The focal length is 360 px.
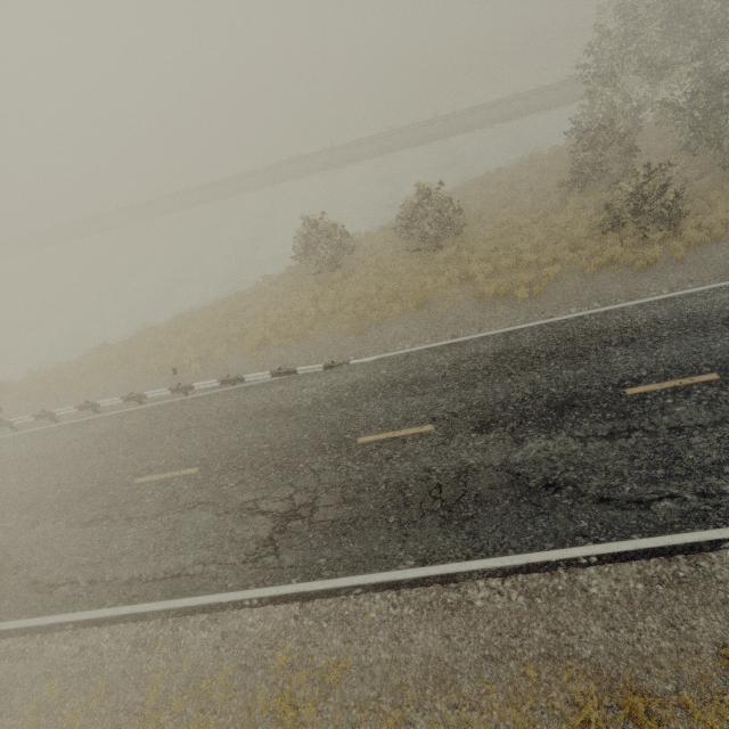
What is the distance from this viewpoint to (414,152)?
32.8 metres

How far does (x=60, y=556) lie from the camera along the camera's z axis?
1040 centimetres

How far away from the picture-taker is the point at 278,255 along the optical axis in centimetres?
2366

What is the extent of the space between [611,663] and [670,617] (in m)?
1.40

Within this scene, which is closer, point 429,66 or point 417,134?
point 417,134

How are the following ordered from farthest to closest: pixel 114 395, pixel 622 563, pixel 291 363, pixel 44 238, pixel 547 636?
1. pixel 44 238
2. pixel 114 395
3. pixel 291 363
4. pixel 622 563
5. pixel 547 636

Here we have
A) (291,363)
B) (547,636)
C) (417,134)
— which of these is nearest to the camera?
(547,636)

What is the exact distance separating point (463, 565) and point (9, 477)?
16.1 m

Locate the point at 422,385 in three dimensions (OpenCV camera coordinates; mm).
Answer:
(1846, 676, 11695)

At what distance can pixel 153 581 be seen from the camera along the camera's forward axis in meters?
9.25

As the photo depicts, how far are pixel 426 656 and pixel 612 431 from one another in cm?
668

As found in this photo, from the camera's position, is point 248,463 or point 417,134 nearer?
point 248,463

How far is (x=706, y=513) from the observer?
293 inches

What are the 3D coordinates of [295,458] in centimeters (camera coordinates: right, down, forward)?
(-204, 279, 1080)

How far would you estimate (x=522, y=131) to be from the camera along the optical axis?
96.7 feet

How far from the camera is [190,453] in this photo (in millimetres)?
11977

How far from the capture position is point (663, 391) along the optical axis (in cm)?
949

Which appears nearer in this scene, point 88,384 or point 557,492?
point 557,492

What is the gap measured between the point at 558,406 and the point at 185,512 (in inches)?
428

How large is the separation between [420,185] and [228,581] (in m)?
16.2

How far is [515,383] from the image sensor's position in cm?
1084
